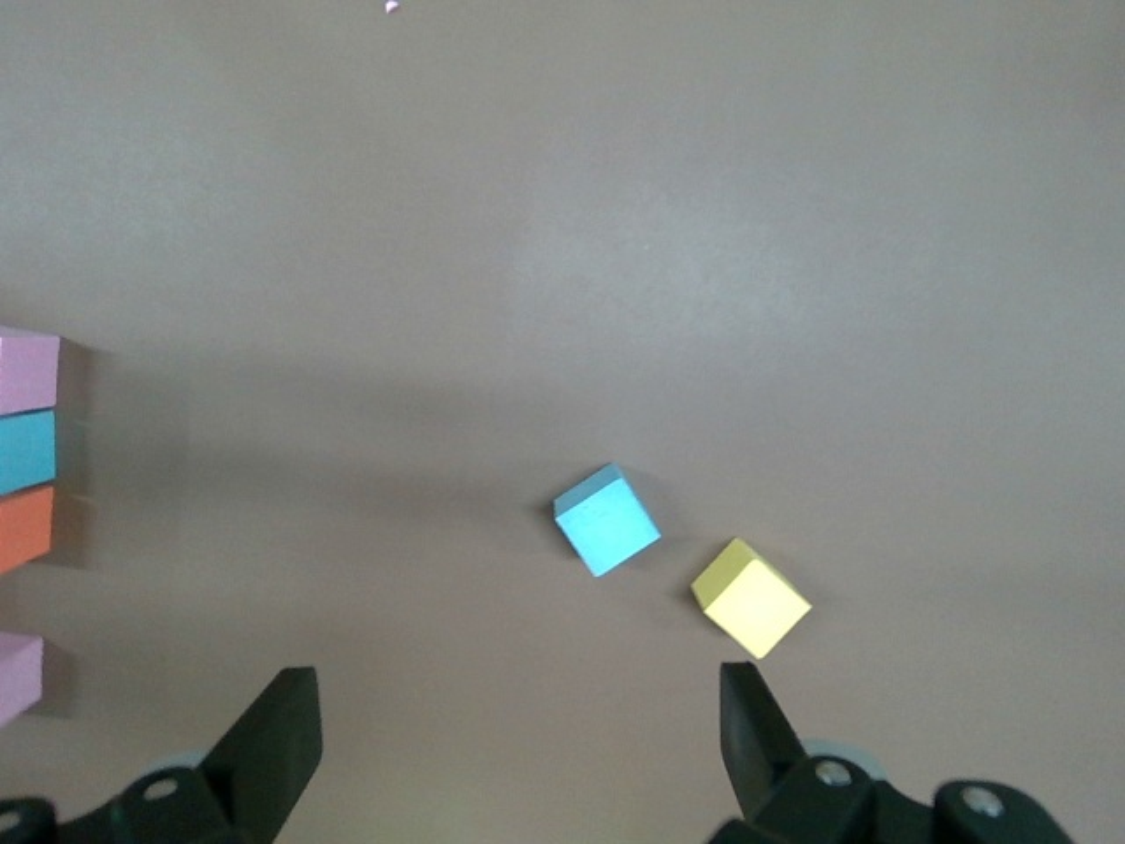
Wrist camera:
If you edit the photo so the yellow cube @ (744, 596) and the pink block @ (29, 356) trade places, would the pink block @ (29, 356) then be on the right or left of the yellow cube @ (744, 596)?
right
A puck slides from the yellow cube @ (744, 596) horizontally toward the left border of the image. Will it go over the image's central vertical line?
yes
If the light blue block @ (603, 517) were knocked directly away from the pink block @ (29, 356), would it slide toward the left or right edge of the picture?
right
